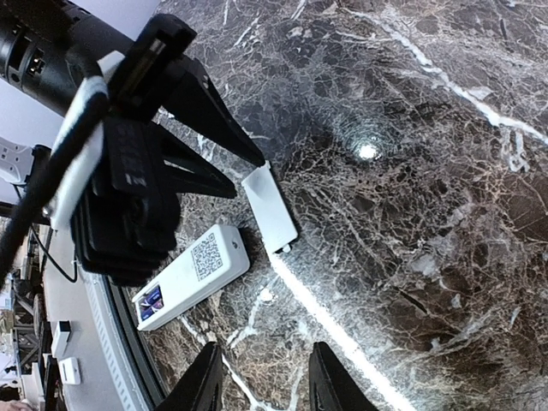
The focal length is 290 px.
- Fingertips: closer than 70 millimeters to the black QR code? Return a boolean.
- False
